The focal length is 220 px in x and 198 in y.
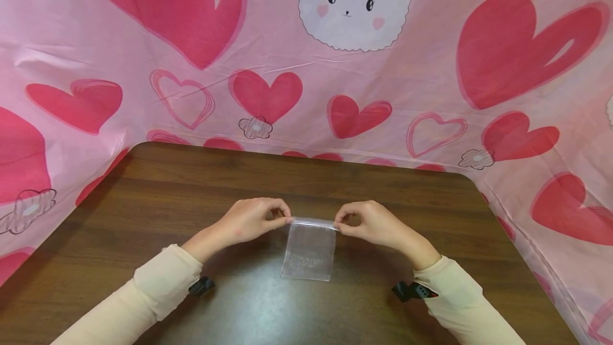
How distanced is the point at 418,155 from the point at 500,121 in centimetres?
19.8

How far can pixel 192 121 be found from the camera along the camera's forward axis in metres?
0.57

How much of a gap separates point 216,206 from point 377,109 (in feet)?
1.47

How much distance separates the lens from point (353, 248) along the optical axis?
0.47 m

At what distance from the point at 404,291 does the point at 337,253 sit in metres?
0.14

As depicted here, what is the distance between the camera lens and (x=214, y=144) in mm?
642

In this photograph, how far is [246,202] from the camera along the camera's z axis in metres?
0.38

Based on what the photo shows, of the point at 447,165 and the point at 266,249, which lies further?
the point at 447,165

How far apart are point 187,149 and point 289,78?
0.38 m

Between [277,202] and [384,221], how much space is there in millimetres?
182

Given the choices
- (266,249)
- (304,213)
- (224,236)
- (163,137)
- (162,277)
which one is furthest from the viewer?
(163,137)

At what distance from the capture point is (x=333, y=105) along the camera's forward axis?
19.84 inches

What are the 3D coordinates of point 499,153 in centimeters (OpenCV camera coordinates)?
(51.9, -5.5, 60.1)

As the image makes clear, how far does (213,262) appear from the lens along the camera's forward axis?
16.79 inches

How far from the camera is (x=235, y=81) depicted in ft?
1.56

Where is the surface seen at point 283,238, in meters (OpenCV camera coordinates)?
(-0.051, 0.160, 0.476)

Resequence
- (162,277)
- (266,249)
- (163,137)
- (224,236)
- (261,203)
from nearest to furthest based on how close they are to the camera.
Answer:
(162,277) → (224,236) → (261,203) → (266,249) → (163,137)

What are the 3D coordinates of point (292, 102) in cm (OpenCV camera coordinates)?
(-3.5, -17.6, 51.4)

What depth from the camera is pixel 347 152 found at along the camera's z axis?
64.0cm

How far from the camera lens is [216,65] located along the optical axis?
44.2 centimetres

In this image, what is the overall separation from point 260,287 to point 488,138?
67.6 centimetres

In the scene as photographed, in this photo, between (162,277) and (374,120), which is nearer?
(162,277)
